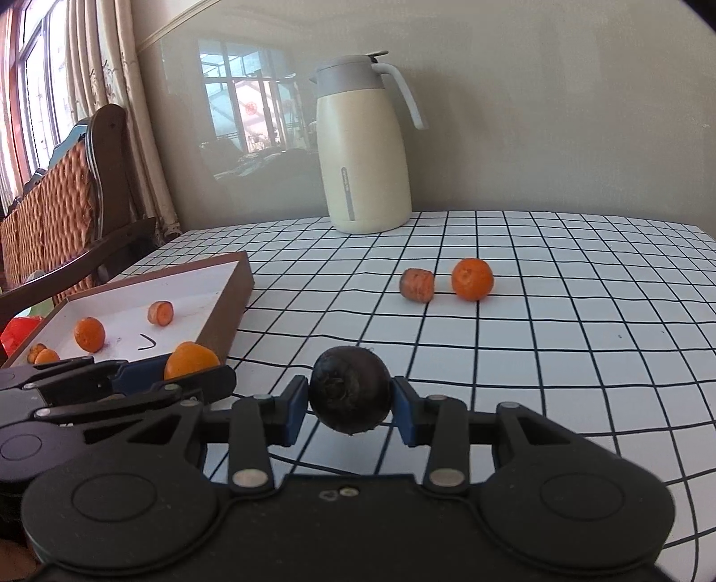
How far from the camera would you say the cut chunk at pixel (162, 313) is?
A) 0.16 metres
B) 0.23 metres
C) 0.34 metres
D) 0.11 metres
C)
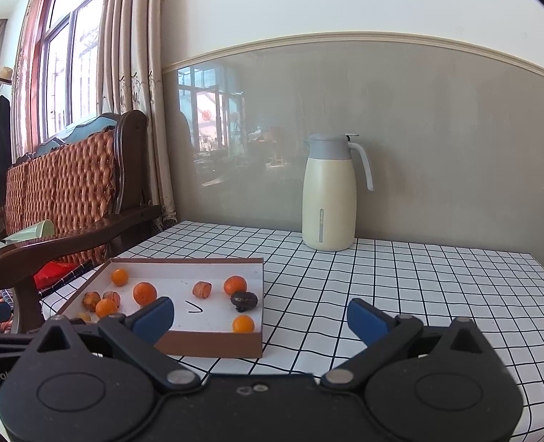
How far from the camera would you say the orange at pixel (243, 323) is?
A) 0.35 metres
B) 0.12 metres
C) 0.17 metres
D) 0.24 metres
A)
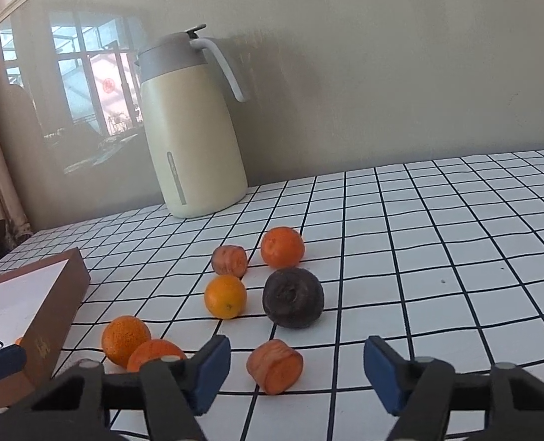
How far from the camera would you say the spot at pixel (89, 58) is?
A) 1.19 metres
B) 0.63 metres
B)
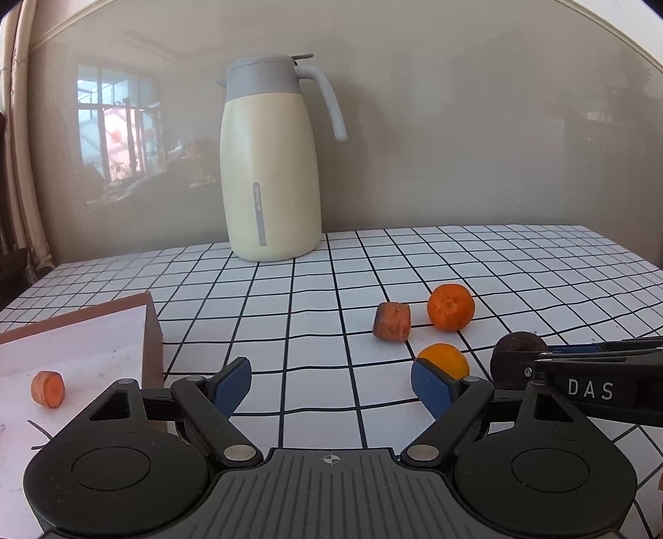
How far from the camera would you say the cream thermos jug at pixel (272, 166) is?
A) 0.36 metres
B) 0.08 metres
C) 0.04 metres
D) 0.17 metres
A)
